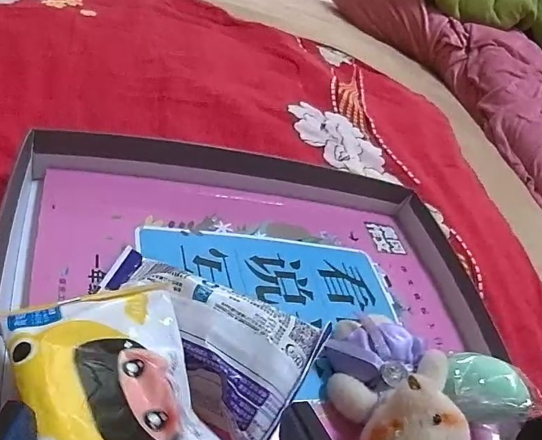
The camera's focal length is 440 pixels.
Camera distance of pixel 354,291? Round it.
0.29 metres.
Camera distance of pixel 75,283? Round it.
0.20 metres.
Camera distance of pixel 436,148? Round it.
0.55 metres.
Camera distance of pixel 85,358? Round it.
0.12 metres.
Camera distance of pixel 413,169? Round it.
0.46 metres.
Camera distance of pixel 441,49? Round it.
0.92 metres.
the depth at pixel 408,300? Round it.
0.30 metres.
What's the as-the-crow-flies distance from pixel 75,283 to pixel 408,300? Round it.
0.22 metres.
